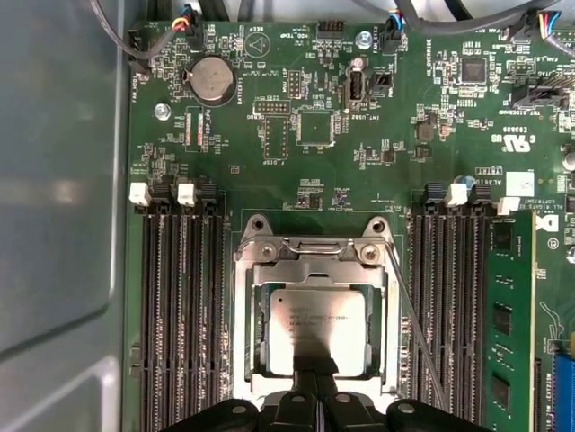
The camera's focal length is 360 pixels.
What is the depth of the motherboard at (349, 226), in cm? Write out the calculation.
Real span ≈ 16.6 cm
Opposite edges: (349, 23), (349, 385)
Apparent span = 385 - 23 = 362 px
Distance = focal length * real span / apparent span = 360 * 16.6 / 362 = 16.5 cm
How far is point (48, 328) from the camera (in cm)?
11.9
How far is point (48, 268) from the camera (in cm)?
11.9
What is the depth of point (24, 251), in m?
0.108
